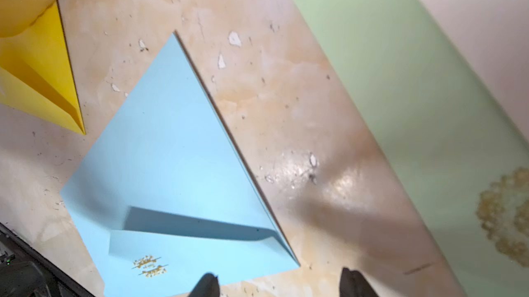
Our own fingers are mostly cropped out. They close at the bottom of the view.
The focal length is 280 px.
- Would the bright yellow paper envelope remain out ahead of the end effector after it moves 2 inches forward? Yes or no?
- yes
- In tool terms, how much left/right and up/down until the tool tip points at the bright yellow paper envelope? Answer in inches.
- 7.7 inches to the left, then 1.2 inches up
